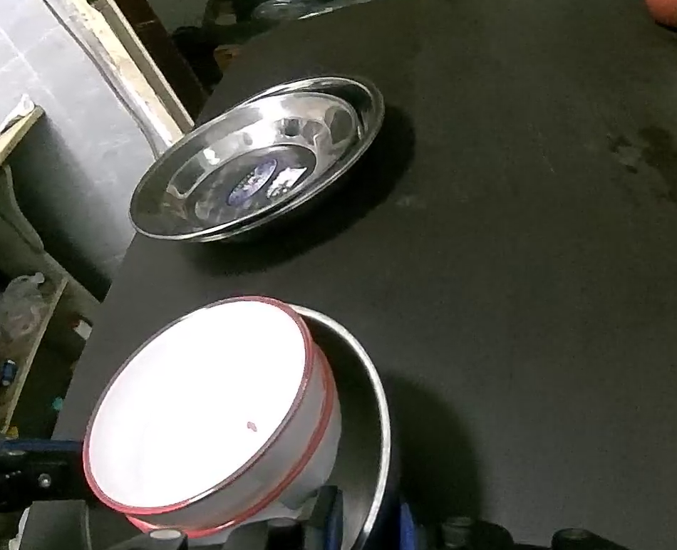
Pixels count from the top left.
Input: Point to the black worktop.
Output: (609,320)
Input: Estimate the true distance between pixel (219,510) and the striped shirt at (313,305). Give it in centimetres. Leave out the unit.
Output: Not in frame.
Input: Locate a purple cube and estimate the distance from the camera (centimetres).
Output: Purple cube not visible.
